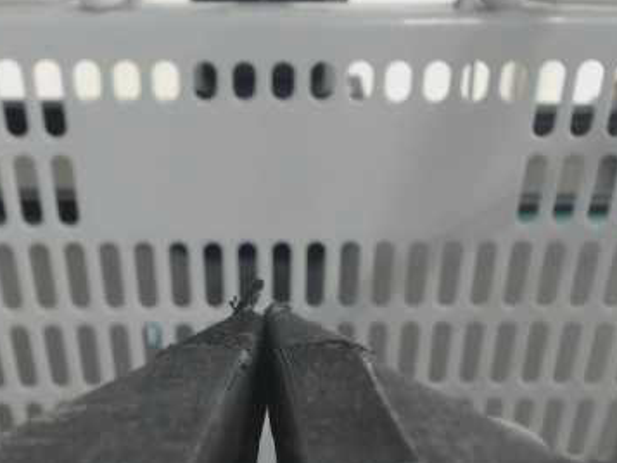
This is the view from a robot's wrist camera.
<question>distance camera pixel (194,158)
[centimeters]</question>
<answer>about 49.7 cm</answer>
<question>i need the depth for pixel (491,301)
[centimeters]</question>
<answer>about 53.3 cm</answer>
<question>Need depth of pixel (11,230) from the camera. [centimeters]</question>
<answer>about 50.3 cm</answer>
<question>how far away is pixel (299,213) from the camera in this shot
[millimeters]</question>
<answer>about 512 mm</answer>
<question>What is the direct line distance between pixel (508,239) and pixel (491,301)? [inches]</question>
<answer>about 1.3 in</answer>
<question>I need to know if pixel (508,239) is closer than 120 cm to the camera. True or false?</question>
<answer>true</answer>
